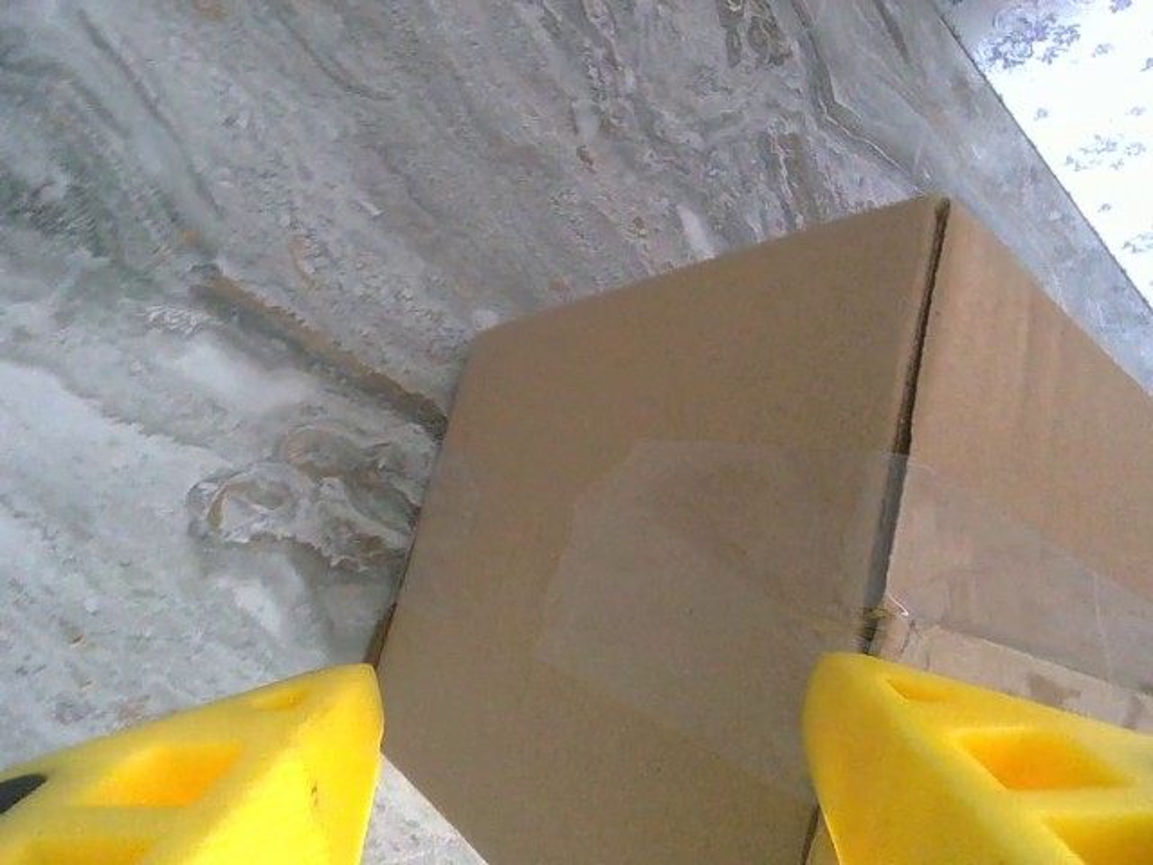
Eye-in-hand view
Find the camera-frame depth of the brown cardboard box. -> 137 millimetres.
